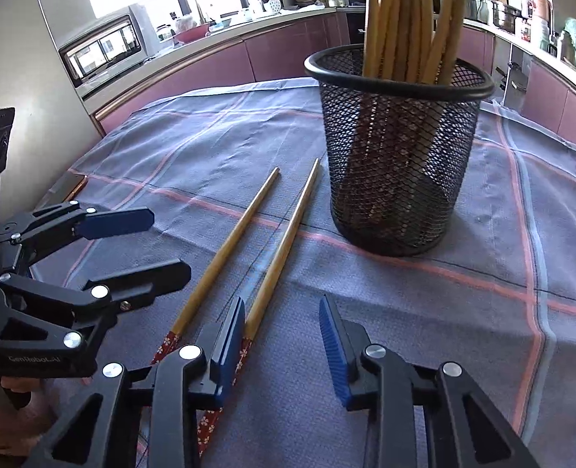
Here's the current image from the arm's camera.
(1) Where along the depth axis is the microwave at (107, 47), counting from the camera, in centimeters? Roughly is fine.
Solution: Around 54 cm
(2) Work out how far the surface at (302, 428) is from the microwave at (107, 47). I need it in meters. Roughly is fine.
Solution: Around 1.04 m
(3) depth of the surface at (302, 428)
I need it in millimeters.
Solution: Around 91 mm
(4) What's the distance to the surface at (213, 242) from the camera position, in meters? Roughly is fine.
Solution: Around 0.17 m
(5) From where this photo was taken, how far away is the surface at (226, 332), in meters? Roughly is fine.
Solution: Around 0.09 m
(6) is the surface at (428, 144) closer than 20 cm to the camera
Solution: Yes
